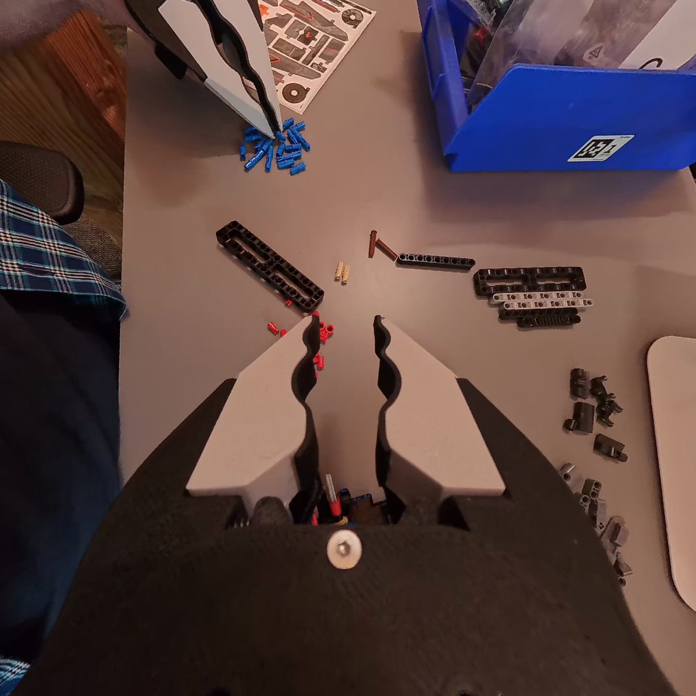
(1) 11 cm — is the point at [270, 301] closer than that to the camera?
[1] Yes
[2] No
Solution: 2
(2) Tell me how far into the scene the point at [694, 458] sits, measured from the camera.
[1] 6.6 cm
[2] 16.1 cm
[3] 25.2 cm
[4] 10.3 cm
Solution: 3
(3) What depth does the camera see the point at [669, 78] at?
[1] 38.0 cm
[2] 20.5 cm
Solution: 2
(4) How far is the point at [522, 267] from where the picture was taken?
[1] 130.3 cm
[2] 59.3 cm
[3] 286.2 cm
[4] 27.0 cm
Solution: 4
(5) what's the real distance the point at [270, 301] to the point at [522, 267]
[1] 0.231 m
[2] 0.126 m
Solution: 1
